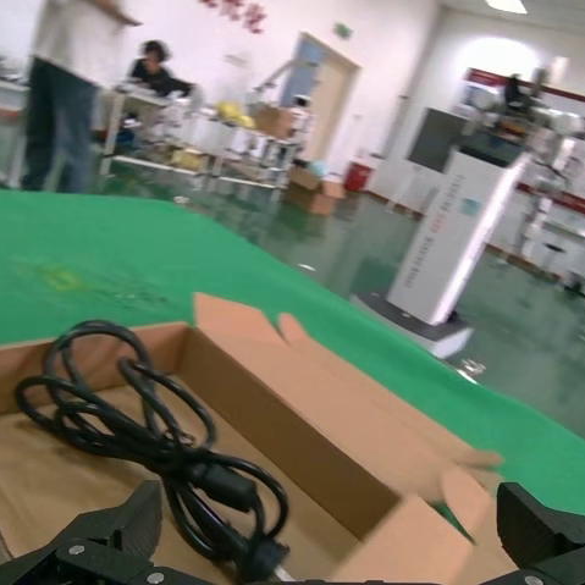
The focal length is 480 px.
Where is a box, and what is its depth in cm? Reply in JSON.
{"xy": [316, 194], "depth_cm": 547.5}
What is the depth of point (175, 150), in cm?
457.7
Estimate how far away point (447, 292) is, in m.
2.390
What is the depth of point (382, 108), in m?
6.675
